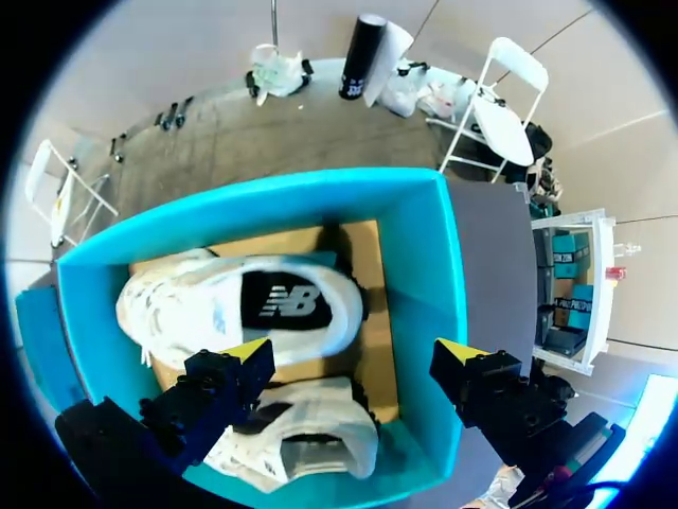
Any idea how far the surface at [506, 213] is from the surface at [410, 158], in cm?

93.2 cm

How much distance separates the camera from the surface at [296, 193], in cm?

12.4 cm

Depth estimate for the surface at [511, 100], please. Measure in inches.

44.7 in

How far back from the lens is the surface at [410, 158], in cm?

111.1 cm

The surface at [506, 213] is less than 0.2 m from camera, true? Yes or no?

No

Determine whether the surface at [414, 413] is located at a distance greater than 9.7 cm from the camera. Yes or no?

Yes

